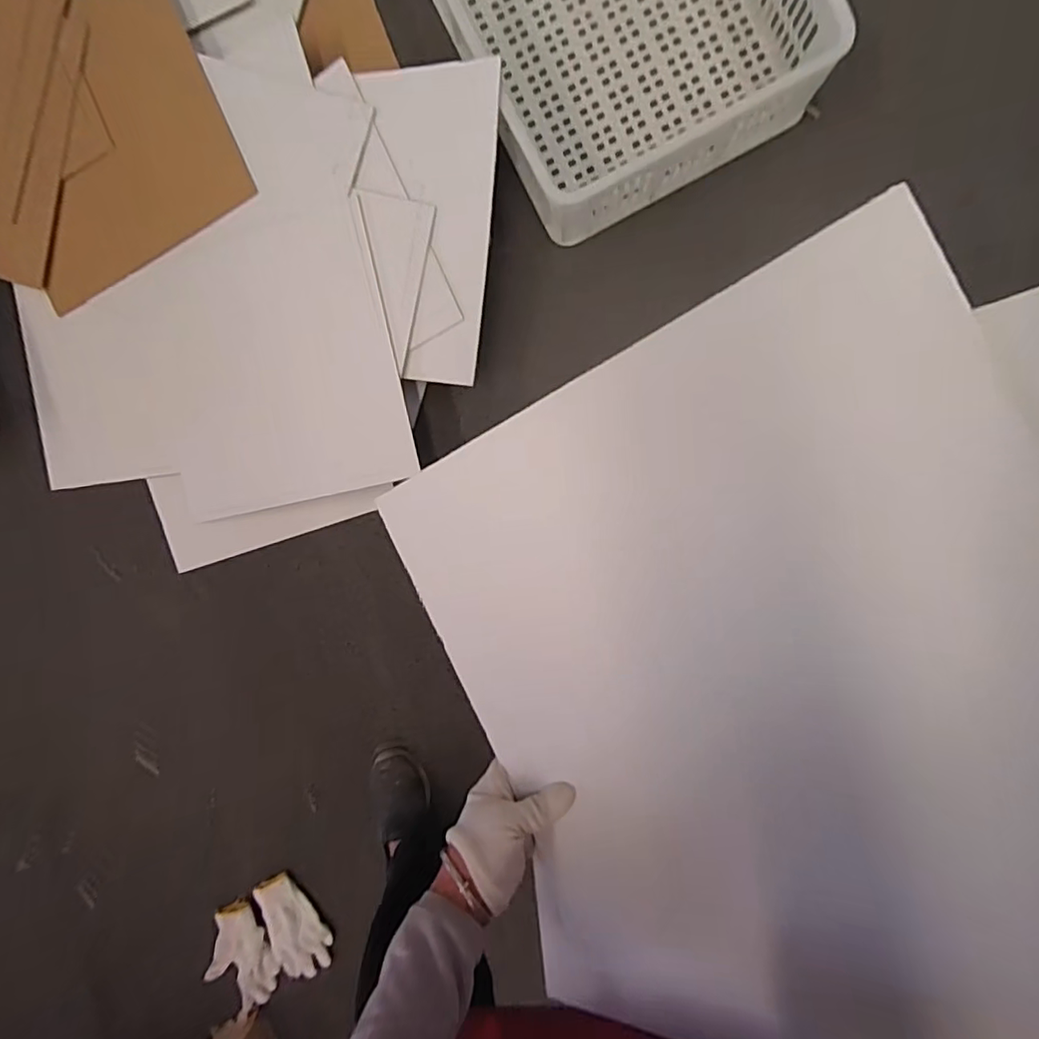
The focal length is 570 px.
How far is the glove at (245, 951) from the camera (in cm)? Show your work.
Edges: (241, 899), (241, 1017)
Physical span ~ 20.5 cm
Span in the image = 1017 - 899 = 118 px
Depth = focal length * physical span / span in the image = 570 * 20.5 / 118 = 99.0 cm
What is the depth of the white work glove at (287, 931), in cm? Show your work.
Edges: (262, 881), (320, 970)
Physical span ~ 18.1 cm
Span in the image = sqrt((320 - 262)**2 + (970 - 881)**2) = 106 px
Depth = focal length * physical span / span in the image = 570 * 18.1 / 106 = 97.3 cm
